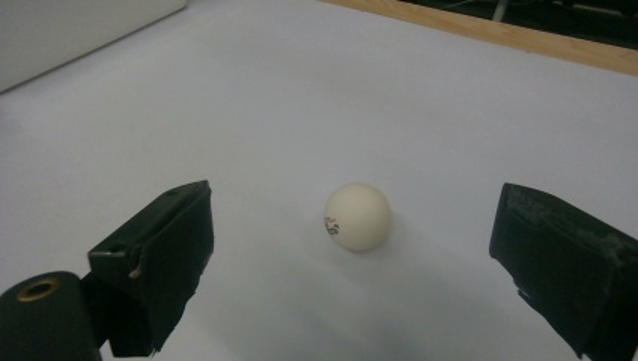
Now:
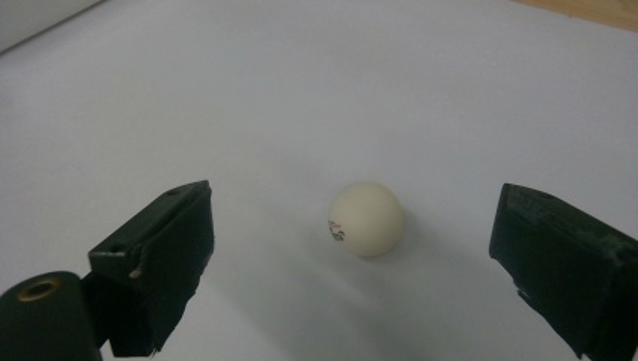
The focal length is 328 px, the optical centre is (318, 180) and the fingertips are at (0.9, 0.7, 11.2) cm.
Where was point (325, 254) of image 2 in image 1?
[319, 250]
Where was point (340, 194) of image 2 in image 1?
[335, 193]
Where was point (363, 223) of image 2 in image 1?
[357, 218]
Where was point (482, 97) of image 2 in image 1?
[461, 119]
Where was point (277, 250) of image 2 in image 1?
[275, 247]
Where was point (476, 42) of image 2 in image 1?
[451, 74]
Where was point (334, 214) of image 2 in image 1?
[330, 210]
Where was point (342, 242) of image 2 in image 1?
[336, 236]
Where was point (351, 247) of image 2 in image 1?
[344, 241]
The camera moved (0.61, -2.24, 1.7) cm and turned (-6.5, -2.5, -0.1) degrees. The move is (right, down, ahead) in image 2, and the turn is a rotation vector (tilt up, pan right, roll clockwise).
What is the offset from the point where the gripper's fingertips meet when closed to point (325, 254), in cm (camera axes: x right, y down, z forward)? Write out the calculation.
In image 1: (319, 250)
Lens distortion: small
With the camera's turn undone = (319, 250) rotated by (6.5, 2.5, 0.1) degrees = (333, 212)
Shift in y = 212 - 254 = -42 px
Pixels from centre = 212 - 180 = 32 px
Depth = (focal length * move down - pixels from centre * move ahead) / shift = (328 * (-2.24) - 32 * 1.7) / (-42) = (-734.72 - 54.4) / (-42) = -789.12 / (-42) = 18.8 cm
Right of the camera = (x - centre x) * depth / focal length = (325 - 318) * 18.8 / 328 = 0.4 cm
Down from the camera = (y - centre y) * depth / focal length = (254 - 180) * 18.8 / 328 = 4.2 cm
From the fingertips = (right, down, depth) - fingertips = (0.4, 4.2, 18.8) - (0.9, 0.7, 11.2) = (-0.5, 3.5, 7.6) cm
Between the fingers? no
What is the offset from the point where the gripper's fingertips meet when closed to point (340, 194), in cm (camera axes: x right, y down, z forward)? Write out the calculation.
In image 1: (335, 193)
Lens distortion: small
With the camera's turn undone = (335, 193) rotated by (6.5, 2.5, 0.1) degrees = (349, 156)
Shift in y = 156 - 194 = -38 px
Pixels from centre = 156 - 180 = -24 px
Depth = (focal length * move down - pixels from centre * move ahead) / shift = (328 * (-2.24) - (-24) * 1.7) / (-38) = (-734.72 - (-40.8)) / (-38) = -693.92 / (-38) = 18.3 cm
Right of the camera = (x - centre x) * depth / focal length = (340 - 318) * 18.3 / 328 = 1.2 cm
Down from the camera = (y - centre y) * depth / focal length = (194 - 180) * 18.3 / 328 = 0.8 cm
From the fingertips = (right, down, depth) - fingertips = (1.2, 0.8, 18.3) - (0.9, 0.7, 11.2) = (0.3, 0.1, 7.1) cm
Between the fingers? no
